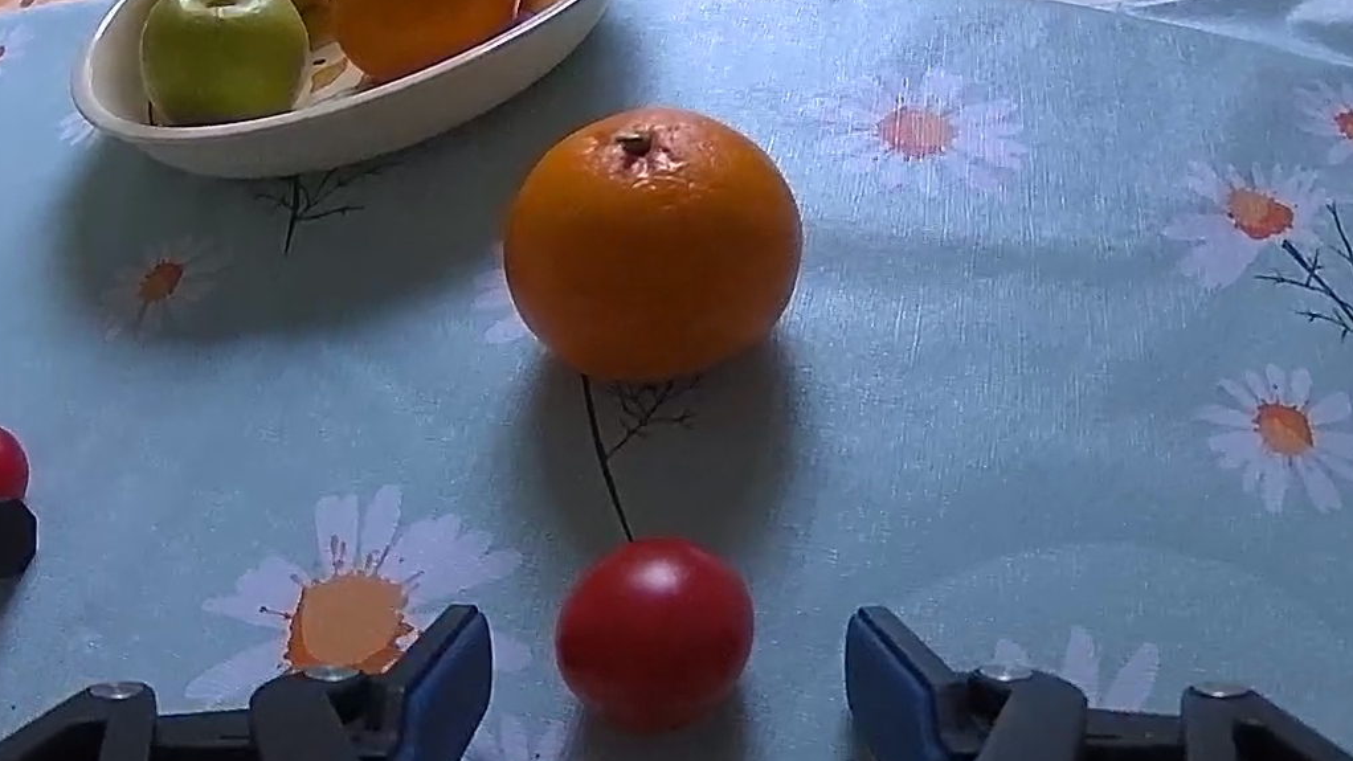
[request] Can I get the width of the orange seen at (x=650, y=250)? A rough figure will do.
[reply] Around 0.06 metres, I'd say.
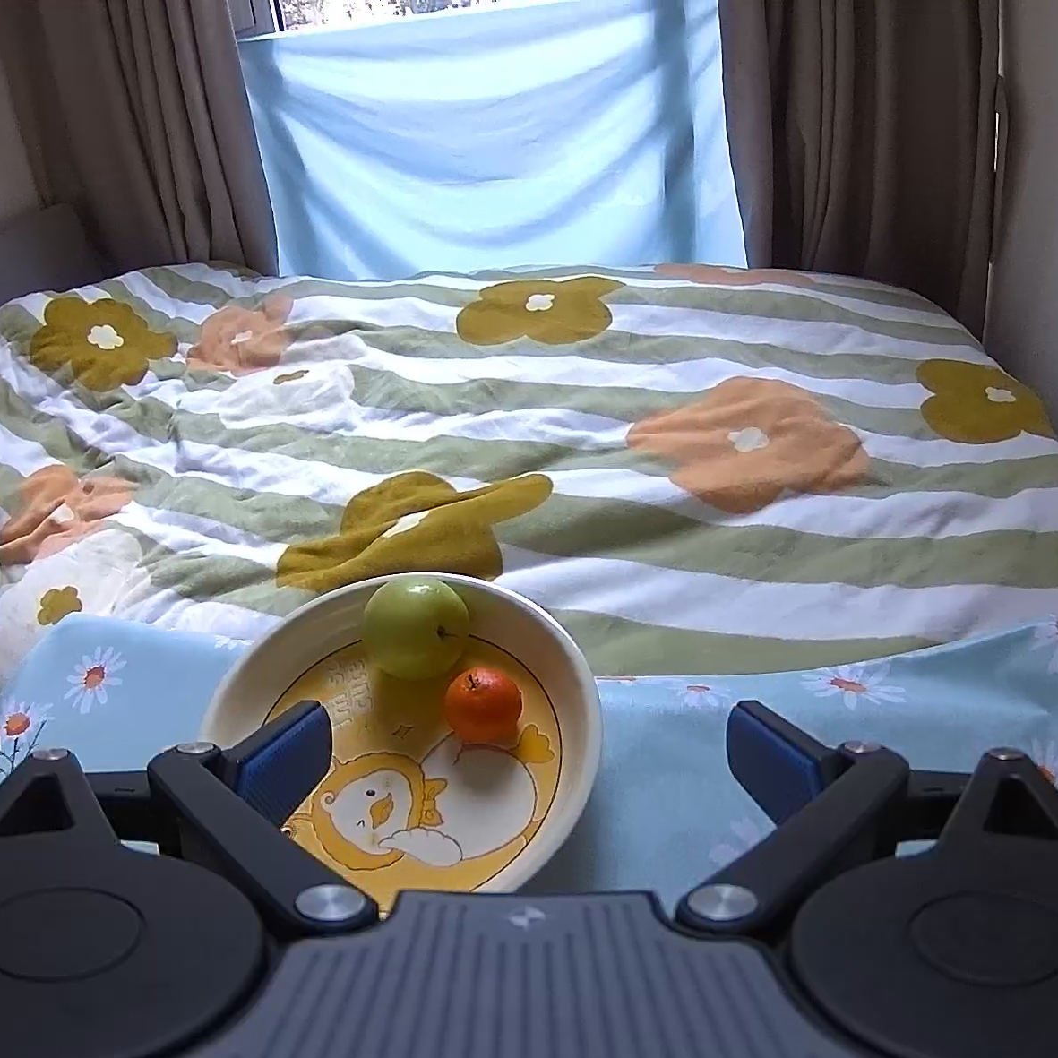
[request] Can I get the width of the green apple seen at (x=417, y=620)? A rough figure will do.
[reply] Around 0.06 metres, I'd say.
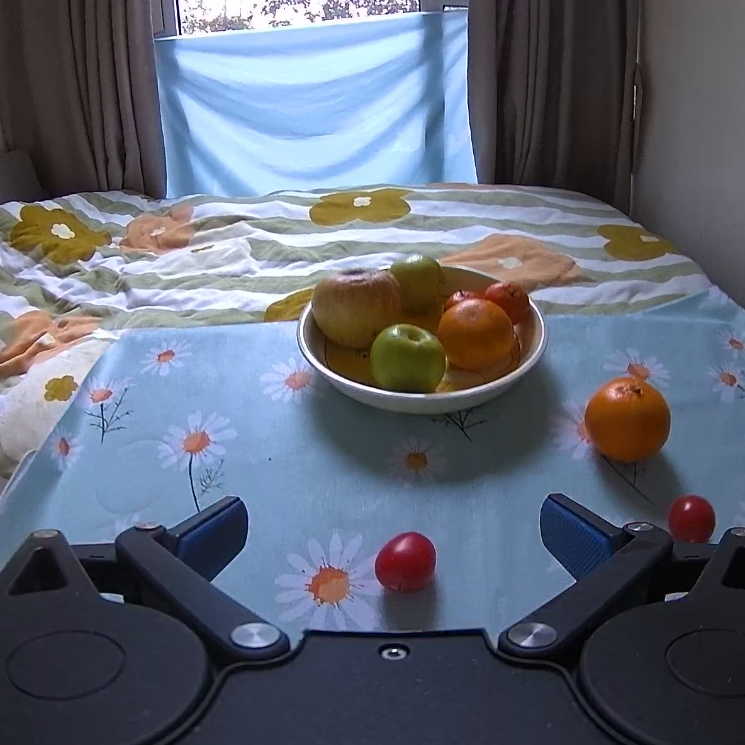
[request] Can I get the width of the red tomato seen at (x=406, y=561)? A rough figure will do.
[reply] Around 0.03 metres, I'd say.
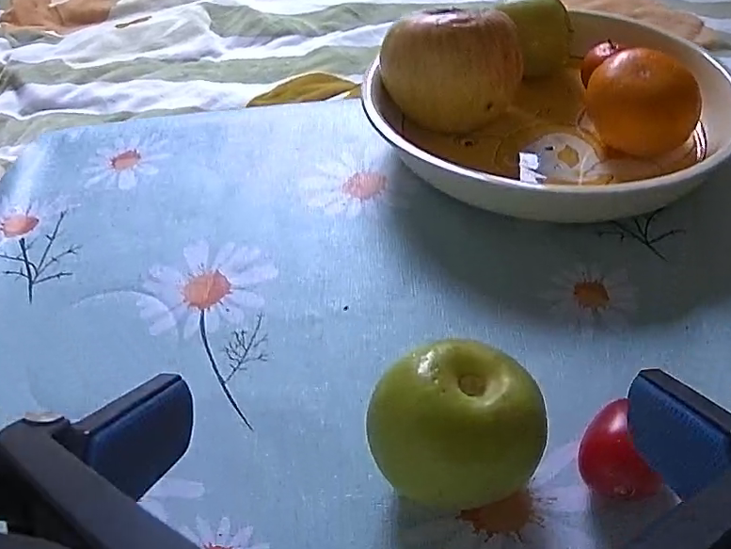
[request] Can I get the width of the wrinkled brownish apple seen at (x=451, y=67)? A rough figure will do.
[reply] Around 0.07 metres, I'd say.
